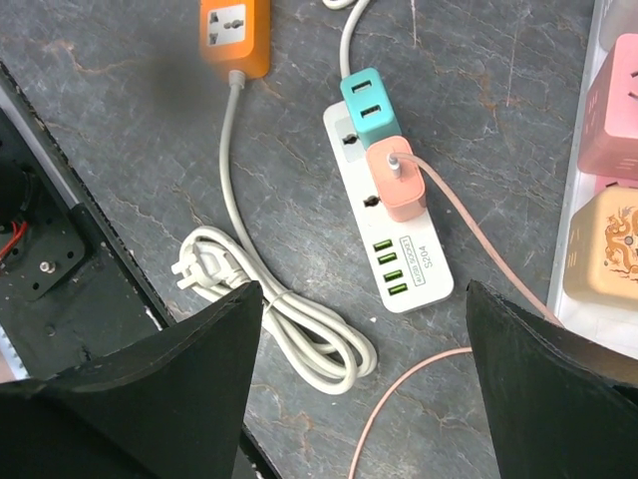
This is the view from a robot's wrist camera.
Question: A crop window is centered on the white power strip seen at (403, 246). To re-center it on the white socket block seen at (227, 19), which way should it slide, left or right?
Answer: Left

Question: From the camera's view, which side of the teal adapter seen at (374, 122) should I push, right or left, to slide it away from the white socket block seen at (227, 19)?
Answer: Left

